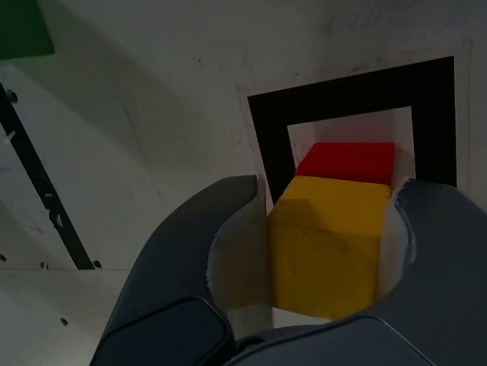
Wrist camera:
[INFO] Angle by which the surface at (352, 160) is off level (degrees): 89
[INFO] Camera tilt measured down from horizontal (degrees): 58
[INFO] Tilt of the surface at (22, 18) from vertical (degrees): 1
